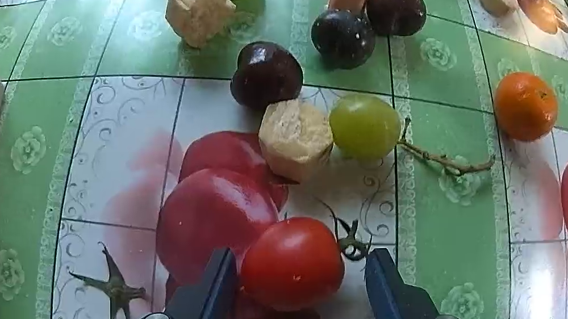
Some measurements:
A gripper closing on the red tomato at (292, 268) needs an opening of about 3 centimetres.
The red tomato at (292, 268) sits 11 centimetres from the camera.
